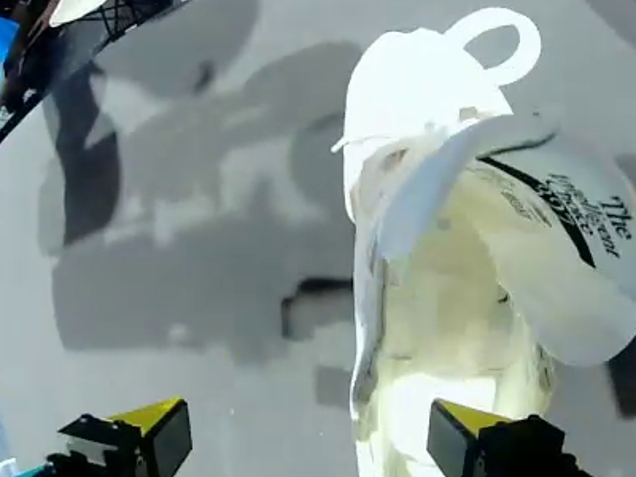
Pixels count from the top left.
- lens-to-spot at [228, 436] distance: 0.234 meters.
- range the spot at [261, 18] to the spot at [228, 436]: 0.361 meters.
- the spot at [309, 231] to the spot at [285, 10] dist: 0.201 meters.
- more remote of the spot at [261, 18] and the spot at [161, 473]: The spot at [261, 18].
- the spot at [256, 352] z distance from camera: 0.230 meters.
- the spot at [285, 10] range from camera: 0.247 meters.
